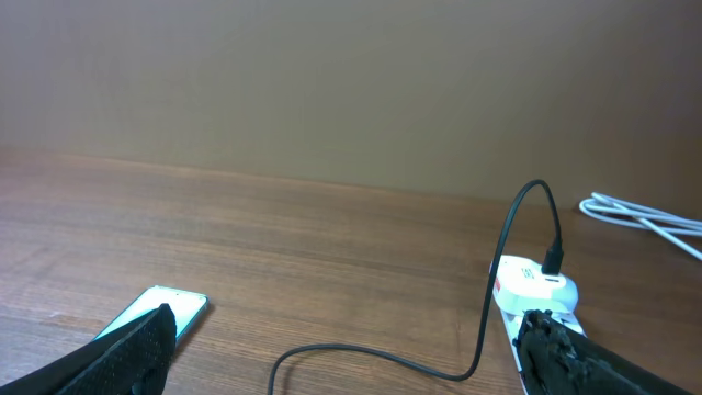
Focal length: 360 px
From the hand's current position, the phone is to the left.
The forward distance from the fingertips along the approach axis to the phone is 19.9cm.
